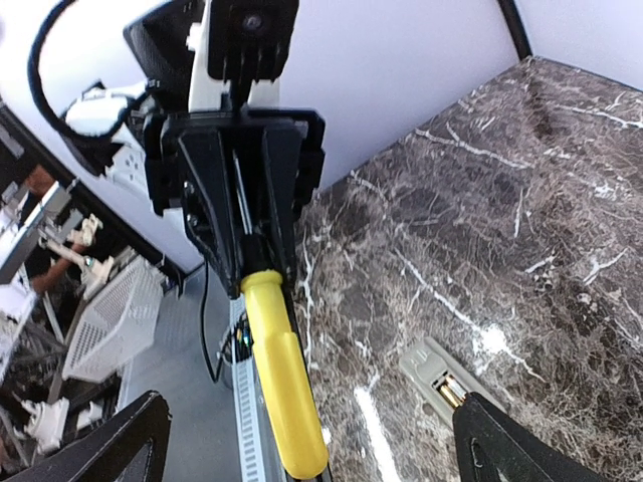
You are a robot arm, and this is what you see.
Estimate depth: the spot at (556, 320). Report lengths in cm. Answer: 28.7
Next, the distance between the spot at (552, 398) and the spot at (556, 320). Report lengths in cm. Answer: 8.2
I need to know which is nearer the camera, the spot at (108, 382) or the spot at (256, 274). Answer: spot at (256, 274)
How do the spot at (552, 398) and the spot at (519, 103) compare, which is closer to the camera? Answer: spot at (552, 398)
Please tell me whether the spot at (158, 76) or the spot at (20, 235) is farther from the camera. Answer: spot at (20, 235)
